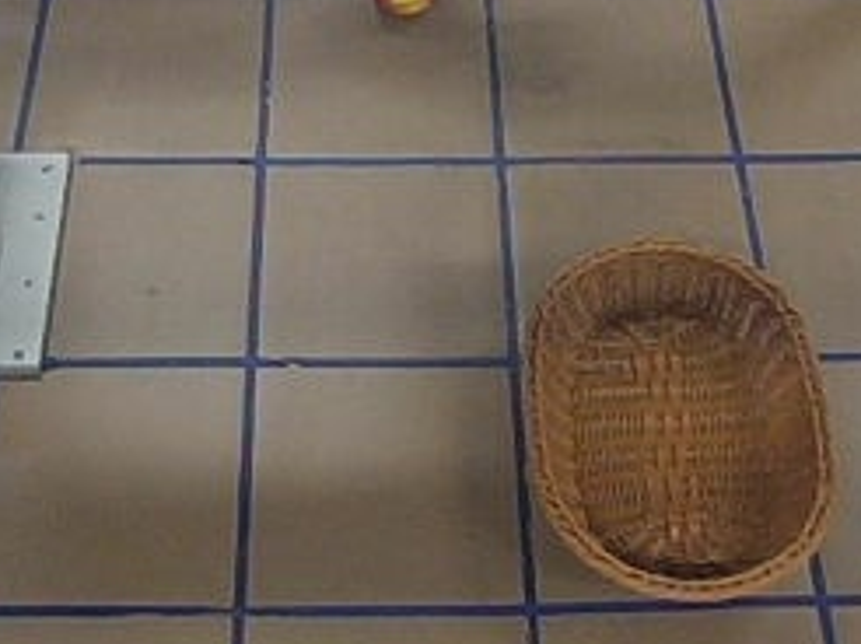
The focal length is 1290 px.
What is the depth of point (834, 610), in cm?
106.0
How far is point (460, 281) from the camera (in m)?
1.224
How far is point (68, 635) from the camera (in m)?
1.055
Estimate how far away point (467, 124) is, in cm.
132.6
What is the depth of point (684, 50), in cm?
137.4
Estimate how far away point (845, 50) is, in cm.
137.4
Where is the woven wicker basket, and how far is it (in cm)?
(684, 393), 114.2 cm
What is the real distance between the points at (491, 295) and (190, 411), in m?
0.303
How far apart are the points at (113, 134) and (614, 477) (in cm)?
61.9
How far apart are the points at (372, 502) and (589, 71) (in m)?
0.553
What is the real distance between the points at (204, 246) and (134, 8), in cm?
33.1
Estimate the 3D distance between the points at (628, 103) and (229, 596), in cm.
66.9
